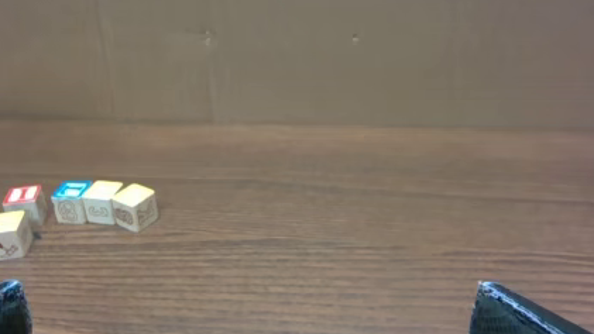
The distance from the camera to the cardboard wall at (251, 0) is 561 millimeters.
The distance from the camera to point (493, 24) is 554 millimeters.
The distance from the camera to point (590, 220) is 441 millimeters.
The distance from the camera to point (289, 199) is 470 millimeters.
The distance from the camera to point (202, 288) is 358 millimeters.
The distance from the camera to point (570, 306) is 350 millimeters.
